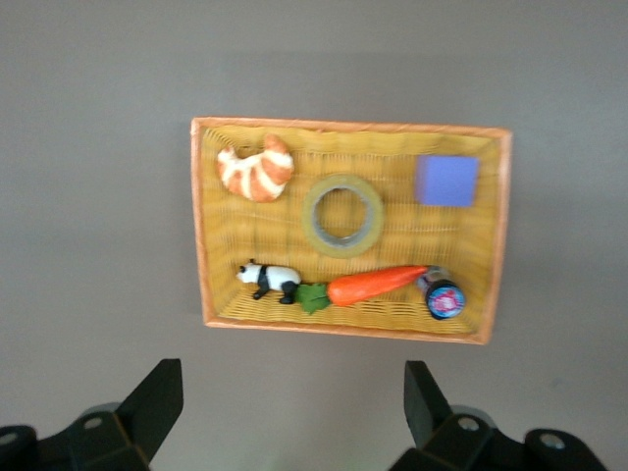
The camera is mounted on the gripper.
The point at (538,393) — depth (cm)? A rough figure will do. About 60 centimeters
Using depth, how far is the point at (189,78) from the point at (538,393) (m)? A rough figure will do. About 0.71 meters
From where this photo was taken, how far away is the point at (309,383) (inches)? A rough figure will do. About 24 inches
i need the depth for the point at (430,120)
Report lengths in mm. About 519 millimeters
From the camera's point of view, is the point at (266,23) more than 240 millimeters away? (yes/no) Yes
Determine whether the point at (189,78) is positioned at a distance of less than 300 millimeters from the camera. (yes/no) No
